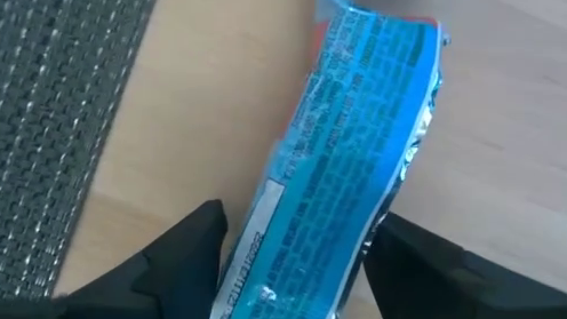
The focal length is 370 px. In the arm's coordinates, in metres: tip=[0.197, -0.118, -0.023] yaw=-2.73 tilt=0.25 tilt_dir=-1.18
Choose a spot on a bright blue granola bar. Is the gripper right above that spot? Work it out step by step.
Bright blue granola bar: at (353, 175)
Going straight down, the gripper lands at: (287, 226)
Error right in the image ≈ 0.012 m
Error up in the image ≈ 0.019 m
Image right, in the arm's axes = (cos(yaw), sin(yaw)) = (cos(-2.73), sin(-2.73)) = (-0.916, -0.400)
Image up, in the arm's axes = (-sin(yaw), cos(yaw)) = (0.400, -0.916)
Move = error right * image right + error up * image up = 0.012 * (-0.916, -0.400) + 0.019 * (0.400, -0.916) = (-0.003, -0.022) m
Goal = tip + move = (0.197, -0.118) + (-0.003, -0.022) = (0.194, -0.140) m
Distance to move = sqrt((-0.003)^2 + (-0.022)^2) = 0.022 m
Lined up (within 0.02 m)? 0.022 >= 0.02, so no
